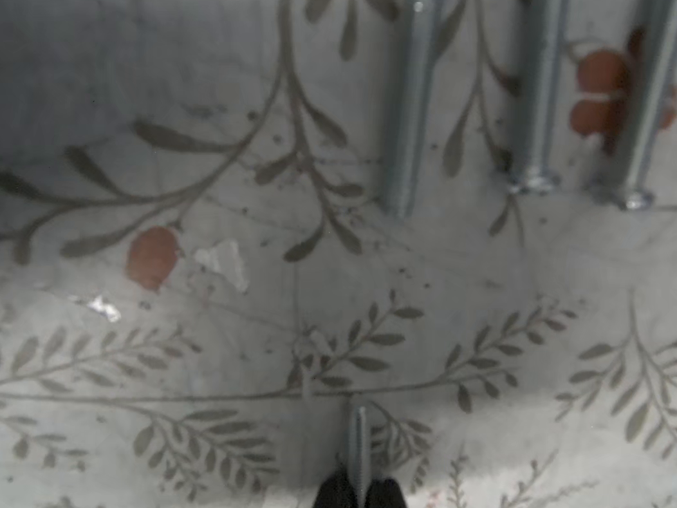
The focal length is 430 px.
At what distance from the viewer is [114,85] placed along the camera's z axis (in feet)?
0.205

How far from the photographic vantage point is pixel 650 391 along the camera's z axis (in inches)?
3.71

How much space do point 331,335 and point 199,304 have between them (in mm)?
24

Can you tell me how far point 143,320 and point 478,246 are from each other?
0.060 metres

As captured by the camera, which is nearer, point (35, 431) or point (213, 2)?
point (213, 2)

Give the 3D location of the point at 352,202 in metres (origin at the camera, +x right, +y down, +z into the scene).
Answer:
(0.003, -0.008, 0.072)

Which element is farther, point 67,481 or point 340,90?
point 67,481

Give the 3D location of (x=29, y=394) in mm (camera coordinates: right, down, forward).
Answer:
(-54, 23, 81)

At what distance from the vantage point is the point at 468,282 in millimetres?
79

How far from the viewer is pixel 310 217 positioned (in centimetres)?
7.2

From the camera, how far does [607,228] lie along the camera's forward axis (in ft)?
0.254

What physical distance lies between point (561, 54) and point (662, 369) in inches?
2.81

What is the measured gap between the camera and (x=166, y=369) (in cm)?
8.1

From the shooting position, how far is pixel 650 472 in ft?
0.345

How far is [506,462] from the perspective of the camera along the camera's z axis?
99 millimetres

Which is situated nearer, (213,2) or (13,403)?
(213,2)

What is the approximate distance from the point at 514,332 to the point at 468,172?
0.109 feet

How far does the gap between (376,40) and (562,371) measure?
0.238 feet

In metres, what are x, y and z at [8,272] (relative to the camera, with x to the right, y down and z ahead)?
(-0.051, 0.003, 0.072)

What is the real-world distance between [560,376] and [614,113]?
0.051 m

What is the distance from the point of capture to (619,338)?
0.088 m
